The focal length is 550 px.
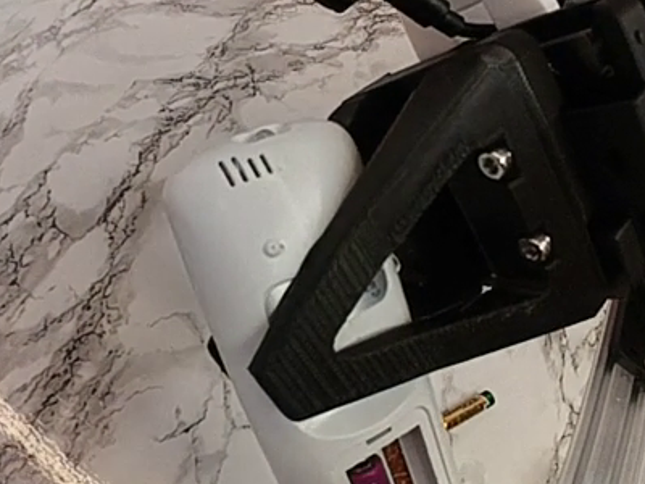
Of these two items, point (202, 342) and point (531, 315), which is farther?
point (202, 342)

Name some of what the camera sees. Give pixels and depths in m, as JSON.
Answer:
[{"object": "remote control", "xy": [263, 216], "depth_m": 0.103}]

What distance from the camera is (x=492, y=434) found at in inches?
11.47

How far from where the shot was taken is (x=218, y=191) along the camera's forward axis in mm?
103

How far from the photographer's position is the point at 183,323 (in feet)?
0.910

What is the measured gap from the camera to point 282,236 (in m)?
0.104

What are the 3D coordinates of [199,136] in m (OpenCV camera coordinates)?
(-0.082, -0.070, 0.351)

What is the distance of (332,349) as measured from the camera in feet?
0.334

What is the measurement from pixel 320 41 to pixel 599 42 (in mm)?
379

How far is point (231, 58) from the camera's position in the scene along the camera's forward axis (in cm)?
40.4

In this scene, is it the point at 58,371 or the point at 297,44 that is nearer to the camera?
the point at 58,371

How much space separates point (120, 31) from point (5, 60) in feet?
0.306

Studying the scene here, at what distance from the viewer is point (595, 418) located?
31.8cm

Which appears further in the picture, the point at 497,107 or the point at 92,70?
the point at 92,70

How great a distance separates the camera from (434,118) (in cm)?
10.0

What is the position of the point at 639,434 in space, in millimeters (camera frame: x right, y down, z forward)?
(220, 135, 320)

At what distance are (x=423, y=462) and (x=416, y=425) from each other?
11 mm
